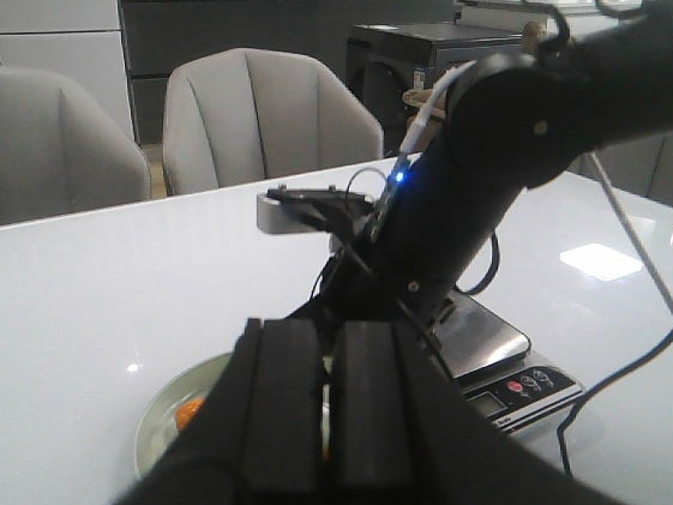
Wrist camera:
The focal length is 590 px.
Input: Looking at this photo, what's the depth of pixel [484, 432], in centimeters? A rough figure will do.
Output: 8 cm
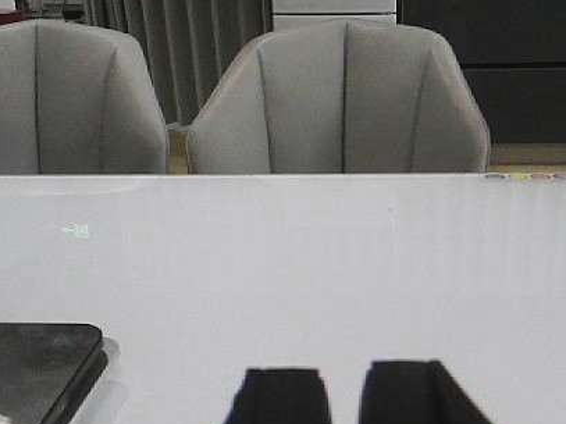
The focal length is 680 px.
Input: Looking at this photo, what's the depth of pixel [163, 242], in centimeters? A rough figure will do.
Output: 70 cm
